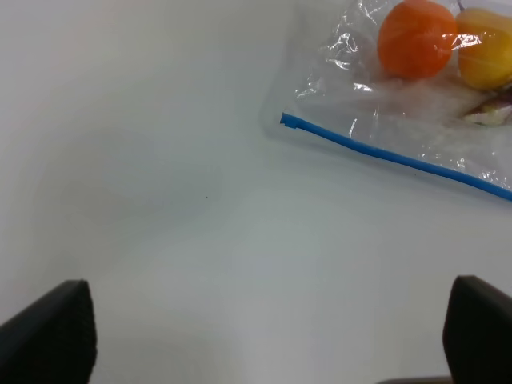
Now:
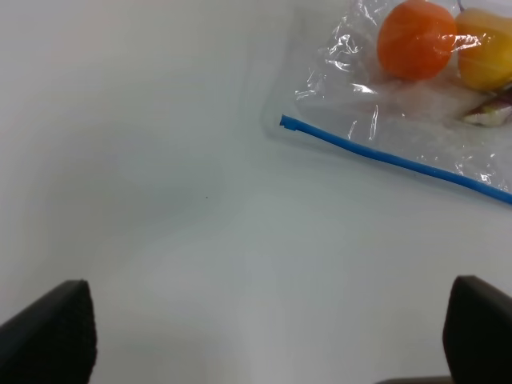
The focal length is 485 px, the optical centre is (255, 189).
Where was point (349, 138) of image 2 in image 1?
[350, 135]
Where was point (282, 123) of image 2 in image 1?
[282, 121]
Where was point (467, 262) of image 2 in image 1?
[469, 260]
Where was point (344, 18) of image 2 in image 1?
[344, 16]
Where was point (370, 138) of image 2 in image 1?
[370, 136]
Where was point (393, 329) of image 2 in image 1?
[395, 327]
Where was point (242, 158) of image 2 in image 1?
[243, 156]
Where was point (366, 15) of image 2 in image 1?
[366, 14]
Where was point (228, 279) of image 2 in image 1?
[229, 277]
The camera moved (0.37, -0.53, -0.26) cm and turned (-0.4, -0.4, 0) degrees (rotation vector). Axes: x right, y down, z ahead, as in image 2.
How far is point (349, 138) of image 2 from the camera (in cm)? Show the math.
Same point in image 1: (350, 135)
Lens distortion: small
Corrected for the turn = (350, 135) rotated by (0.4, 0.4, 0) degrees = (354, 131)
Disparity in y = 131 - 138 = -7 px, too small to triangulate
Estimated depth ~ 51.2 cm
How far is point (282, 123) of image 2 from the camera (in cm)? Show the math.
Same point in image 1: (282, 121)
Lens distortion: small
Corrected for the turn = (282, 121) rotated by (0.4, 0.4, 0) degrees = (285, 118)
Disparity in y = 118 - 123 = -5 px, too small to triangulate
Estimated depth ~ 51.2 cm
